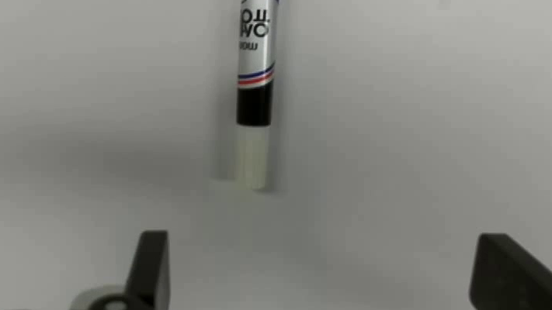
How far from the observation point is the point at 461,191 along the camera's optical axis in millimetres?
274

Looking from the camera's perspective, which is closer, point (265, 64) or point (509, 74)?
point (265, 64)

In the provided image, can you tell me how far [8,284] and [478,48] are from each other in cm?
24.4

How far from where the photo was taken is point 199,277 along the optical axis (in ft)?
0.895

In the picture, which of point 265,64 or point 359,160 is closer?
point 265,64

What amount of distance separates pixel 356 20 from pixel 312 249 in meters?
0.107

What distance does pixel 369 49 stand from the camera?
0.255 meters

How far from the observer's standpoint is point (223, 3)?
0.803 feet

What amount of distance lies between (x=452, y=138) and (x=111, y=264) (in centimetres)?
17.0

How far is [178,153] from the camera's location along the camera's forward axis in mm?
258

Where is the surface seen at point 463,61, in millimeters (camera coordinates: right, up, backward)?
(81, 40, -260)

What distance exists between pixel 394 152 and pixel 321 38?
0.062 m

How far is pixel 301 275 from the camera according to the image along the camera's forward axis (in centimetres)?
27.7

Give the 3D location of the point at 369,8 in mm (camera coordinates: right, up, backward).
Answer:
(39, 62, -252)

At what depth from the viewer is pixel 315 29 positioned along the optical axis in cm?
25.1

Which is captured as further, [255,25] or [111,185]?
[111,185]

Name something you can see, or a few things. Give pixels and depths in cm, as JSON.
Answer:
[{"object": "pen", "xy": [256, 52], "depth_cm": 23.5}]

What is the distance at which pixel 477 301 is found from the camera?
16.3 cm
